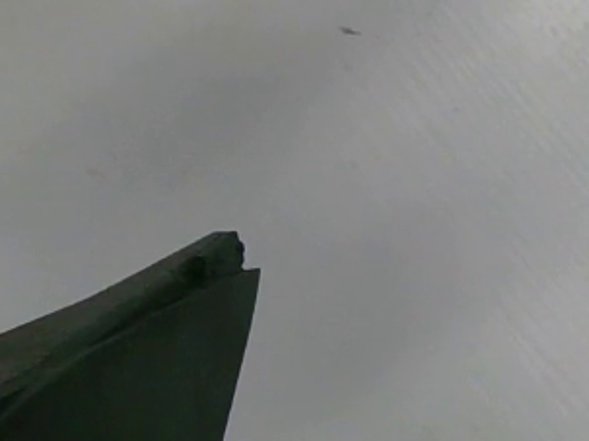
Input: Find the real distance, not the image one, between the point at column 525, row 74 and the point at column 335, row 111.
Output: 2.9 inches
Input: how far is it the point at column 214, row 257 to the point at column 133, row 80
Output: 8.6 inches
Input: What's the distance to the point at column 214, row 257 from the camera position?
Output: 5.4 inches
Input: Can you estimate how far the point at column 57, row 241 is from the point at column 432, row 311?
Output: 5.9 inches
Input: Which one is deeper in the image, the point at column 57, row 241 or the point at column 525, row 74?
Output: the point at column 57, row 241
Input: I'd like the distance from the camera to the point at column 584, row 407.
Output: 13.0 inches
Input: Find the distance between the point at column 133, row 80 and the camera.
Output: 13.4 inches
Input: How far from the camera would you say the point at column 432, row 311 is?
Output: 13.2 inches
